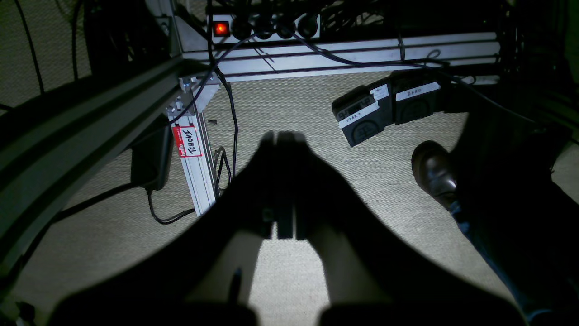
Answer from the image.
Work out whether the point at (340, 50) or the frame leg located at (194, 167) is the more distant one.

The frame leg located at (194, 167)

